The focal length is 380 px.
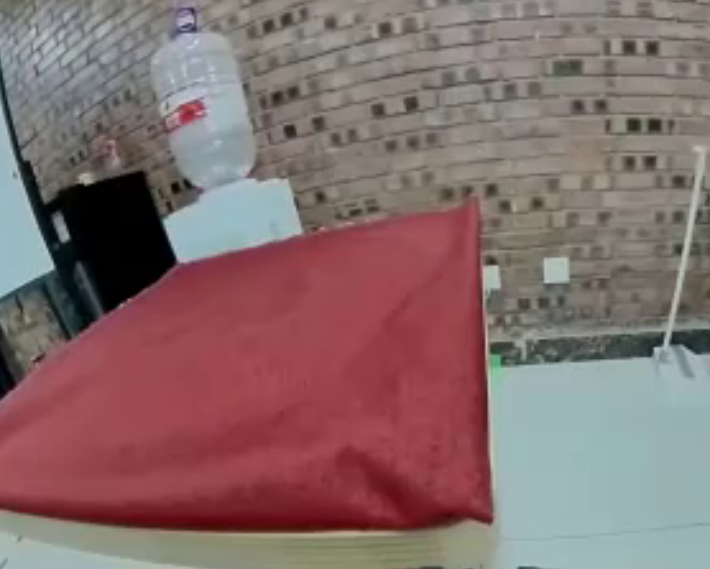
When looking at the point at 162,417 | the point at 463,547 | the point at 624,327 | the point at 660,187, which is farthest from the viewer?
the point at 624,327

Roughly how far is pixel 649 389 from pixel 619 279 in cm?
42.0

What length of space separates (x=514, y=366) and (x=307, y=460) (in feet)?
4.707

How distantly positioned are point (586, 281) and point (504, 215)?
38.4cm

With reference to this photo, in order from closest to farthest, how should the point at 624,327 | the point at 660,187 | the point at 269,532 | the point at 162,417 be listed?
the point at 269,532 → the point at 162,417 → the point at 660,187 → the point at 624,327

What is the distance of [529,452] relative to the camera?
0.977m

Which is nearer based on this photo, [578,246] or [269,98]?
[578,246]

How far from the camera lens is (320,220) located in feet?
4.859

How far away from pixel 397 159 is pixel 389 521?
1.297m

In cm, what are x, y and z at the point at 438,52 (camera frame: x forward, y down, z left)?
(115.3, -72.4, -21.0)

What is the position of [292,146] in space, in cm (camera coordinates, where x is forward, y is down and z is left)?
(141.3, -47.5, 22.5)

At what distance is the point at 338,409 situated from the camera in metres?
0.186

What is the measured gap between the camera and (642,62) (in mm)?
939

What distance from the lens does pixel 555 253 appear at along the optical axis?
4.057 ft

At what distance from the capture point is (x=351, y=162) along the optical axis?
1368 mm

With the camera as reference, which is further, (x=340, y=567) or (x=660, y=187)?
(x=660, y=187)

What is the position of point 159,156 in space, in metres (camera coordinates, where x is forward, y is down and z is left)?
(1.593, -0.518, 0.782)

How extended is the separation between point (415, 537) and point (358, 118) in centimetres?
134.4

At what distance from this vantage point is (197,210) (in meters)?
1.185

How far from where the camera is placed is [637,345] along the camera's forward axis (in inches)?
47.29

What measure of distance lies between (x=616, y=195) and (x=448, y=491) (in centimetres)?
132.4

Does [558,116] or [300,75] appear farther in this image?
[300,75]

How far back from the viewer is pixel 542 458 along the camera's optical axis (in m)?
0.938
